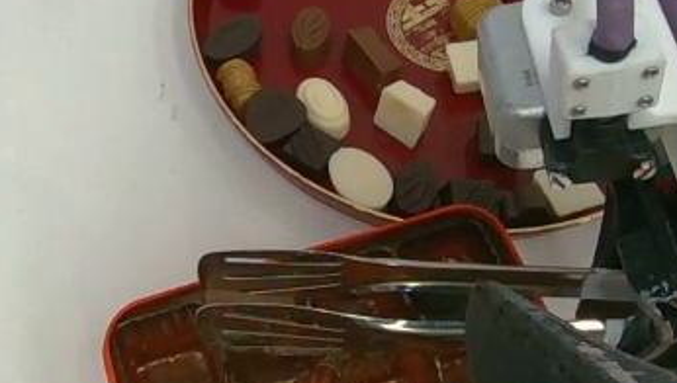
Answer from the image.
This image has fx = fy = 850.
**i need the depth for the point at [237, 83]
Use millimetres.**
Roughly 459 millimetres.

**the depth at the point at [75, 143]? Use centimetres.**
Around 45.3 centimetres.

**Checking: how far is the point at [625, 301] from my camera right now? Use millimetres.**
Depth: 309 millimetres.

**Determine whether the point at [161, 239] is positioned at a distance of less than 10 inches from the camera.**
No.

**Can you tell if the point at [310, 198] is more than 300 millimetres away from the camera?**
Yes.

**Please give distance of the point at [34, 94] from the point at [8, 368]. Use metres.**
I get 0.162 metres.

